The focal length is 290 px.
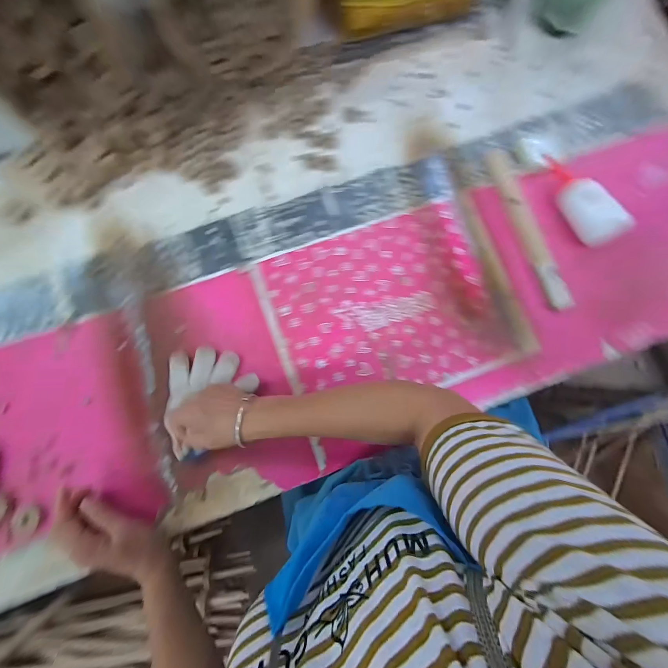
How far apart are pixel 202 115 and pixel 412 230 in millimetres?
409

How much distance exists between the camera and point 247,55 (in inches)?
19.07

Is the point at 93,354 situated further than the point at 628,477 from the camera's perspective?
No

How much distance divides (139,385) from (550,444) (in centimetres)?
121.7

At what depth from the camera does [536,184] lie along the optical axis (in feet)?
1.729

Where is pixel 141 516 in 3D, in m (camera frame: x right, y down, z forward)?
(-0.278, 0.262, 0.419)

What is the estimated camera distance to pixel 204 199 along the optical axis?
481mm

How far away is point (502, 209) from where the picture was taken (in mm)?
502

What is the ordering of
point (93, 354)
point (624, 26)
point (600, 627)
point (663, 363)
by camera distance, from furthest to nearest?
point (663, 363) > point (624, 26) > point (93, 354) > point (600, 627)

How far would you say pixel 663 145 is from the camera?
1.642ft

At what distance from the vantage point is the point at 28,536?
0.400 metres

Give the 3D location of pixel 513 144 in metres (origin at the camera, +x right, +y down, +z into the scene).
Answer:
(0.324, -0.343, 0.522)

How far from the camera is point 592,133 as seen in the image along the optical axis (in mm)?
531

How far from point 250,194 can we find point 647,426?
46.85 inches

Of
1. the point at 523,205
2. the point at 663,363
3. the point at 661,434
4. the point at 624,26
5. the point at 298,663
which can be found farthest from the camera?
the point at 663,363

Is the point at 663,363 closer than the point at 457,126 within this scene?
No

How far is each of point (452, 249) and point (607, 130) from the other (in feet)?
1.228

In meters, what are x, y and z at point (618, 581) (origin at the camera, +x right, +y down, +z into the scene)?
(0.128, 0.112, 0.131)

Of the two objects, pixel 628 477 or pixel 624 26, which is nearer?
pixel 624 26

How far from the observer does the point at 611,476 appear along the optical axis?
0.892m

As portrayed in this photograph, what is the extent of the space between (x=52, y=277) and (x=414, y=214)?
1.968 feet

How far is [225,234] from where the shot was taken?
0.484 metres

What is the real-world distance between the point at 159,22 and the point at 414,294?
533 mm
